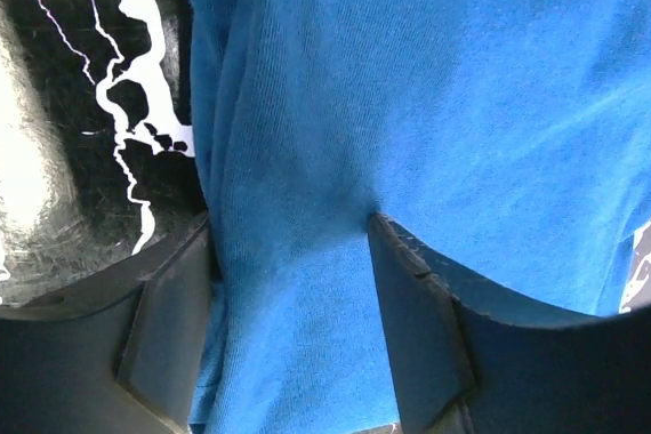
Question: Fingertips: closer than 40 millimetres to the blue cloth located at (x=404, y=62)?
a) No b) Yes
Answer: a)

